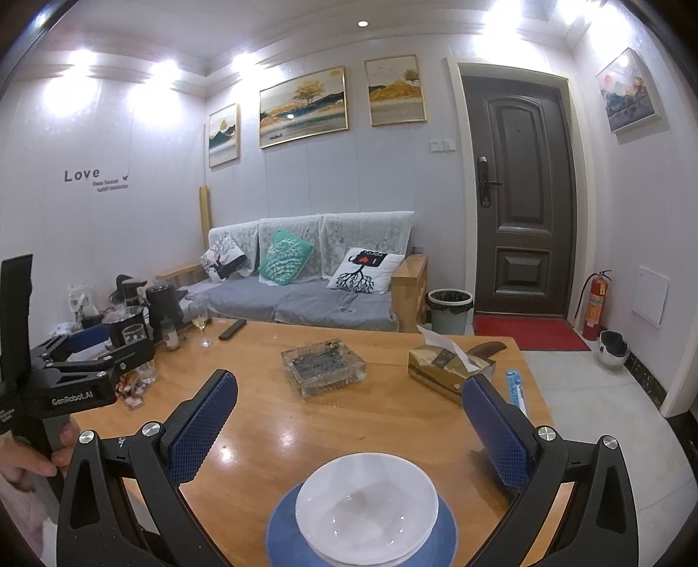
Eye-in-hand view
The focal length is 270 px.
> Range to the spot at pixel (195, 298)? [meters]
It's roughly 1.622 m from the lens.
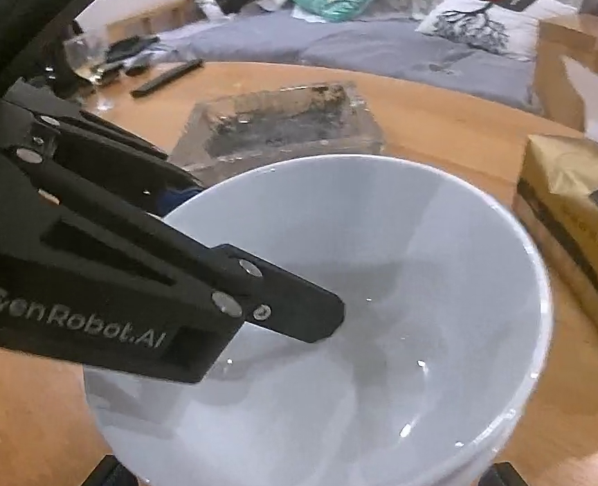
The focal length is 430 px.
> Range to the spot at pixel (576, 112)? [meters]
It's roughly 0.729 m from the lens.
